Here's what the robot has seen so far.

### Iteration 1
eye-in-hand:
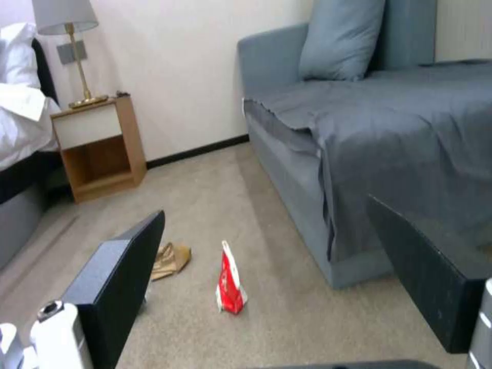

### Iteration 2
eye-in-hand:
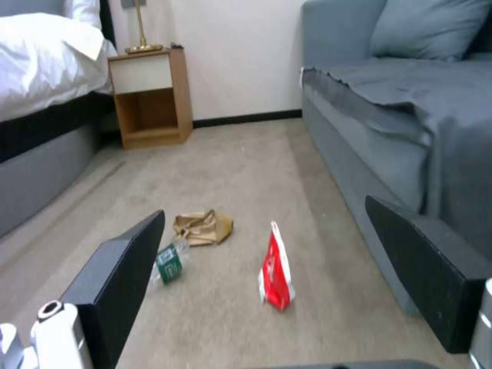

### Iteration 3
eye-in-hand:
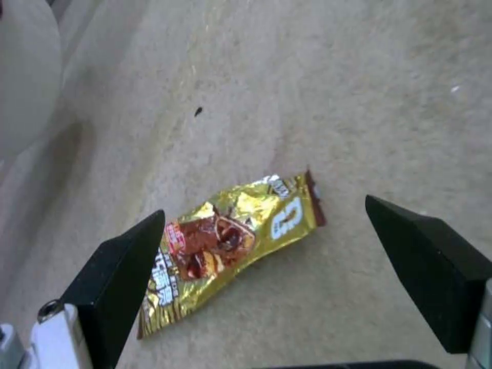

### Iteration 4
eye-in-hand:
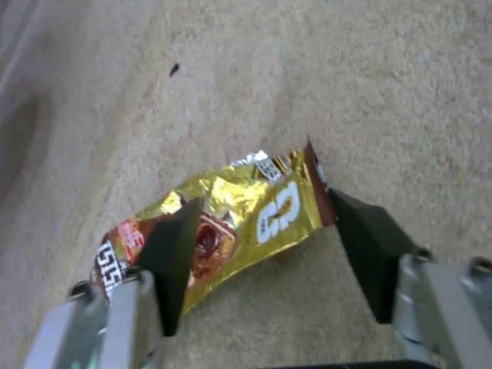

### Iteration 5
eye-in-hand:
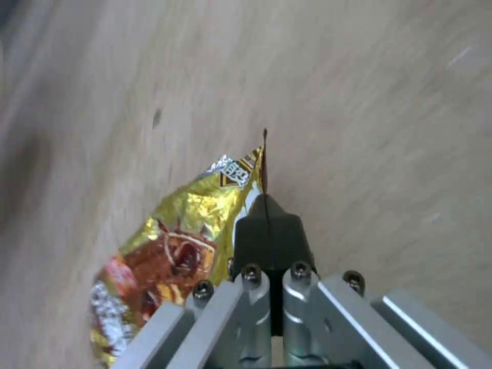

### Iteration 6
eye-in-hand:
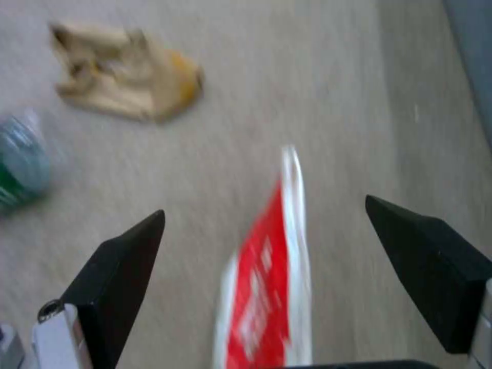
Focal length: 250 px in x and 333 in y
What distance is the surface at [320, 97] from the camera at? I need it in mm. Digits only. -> 351
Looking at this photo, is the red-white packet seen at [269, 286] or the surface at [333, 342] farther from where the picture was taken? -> surface at [333, 342]
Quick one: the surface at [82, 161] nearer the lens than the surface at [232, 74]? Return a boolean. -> True
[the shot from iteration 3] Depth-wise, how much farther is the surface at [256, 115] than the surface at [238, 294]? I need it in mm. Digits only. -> 47
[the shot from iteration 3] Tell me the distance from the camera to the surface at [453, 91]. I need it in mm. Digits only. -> 199
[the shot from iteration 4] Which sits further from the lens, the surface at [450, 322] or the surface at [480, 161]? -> surface at [480, 161]
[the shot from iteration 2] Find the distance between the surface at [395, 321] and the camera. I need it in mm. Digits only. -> 496
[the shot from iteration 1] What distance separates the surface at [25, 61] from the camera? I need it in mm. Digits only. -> 1550
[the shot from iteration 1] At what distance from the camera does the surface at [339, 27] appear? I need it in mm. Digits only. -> 1250
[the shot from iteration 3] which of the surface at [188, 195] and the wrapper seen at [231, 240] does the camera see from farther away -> surface at [188, 195]
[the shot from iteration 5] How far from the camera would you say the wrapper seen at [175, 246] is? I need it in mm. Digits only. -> 183
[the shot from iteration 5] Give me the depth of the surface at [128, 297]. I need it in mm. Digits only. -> 206
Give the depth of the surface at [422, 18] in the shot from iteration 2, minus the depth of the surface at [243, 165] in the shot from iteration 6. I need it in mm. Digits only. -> 744
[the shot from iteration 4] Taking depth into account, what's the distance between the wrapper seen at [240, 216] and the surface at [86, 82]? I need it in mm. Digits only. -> 272
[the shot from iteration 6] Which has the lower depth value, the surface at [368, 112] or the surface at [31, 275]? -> surface at [31, 275]
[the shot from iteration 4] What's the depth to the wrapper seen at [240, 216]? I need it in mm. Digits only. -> 154
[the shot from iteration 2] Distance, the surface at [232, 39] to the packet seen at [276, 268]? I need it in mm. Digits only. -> 1492
